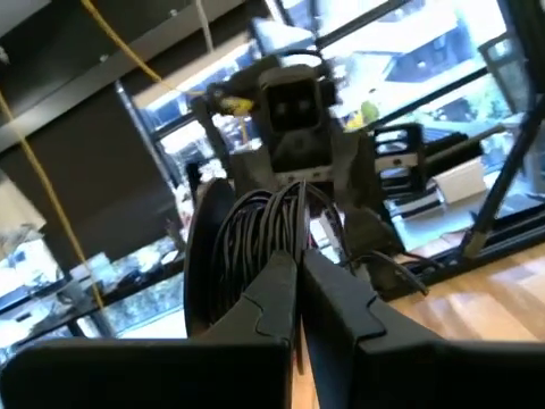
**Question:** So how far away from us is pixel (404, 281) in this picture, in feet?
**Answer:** 2.3ft

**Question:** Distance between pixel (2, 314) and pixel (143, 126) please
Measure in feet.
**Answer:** 7.9ft

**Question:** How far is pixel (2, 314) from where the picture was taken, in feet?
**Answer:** 11.7ft

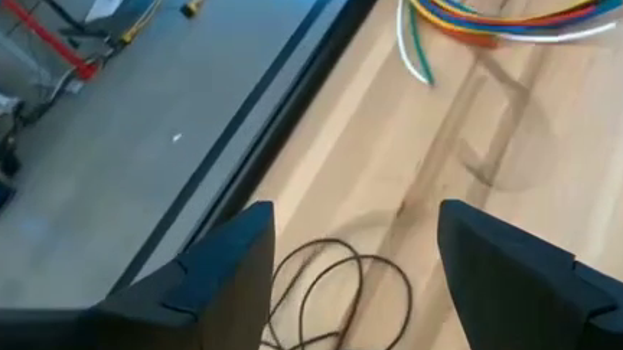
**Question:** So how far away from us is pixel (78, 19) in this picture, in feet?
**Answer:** 10.2ft

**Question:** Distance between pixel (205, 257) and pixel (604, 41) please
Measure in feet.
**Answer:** 1.3ft

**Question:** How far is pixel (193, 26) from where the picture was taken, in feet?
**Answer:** 8.5ft

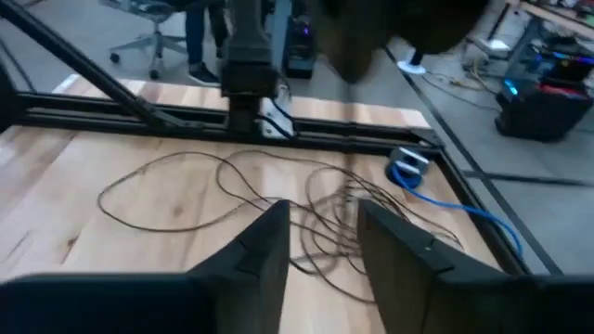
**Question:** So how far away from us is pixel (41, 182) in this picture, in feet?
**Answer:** 1.3ft

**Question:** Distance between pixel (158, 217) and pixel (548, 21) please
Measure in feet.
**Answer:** 12.0ft

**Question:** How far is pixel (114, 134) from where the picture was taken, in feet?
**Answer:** 1.6ft

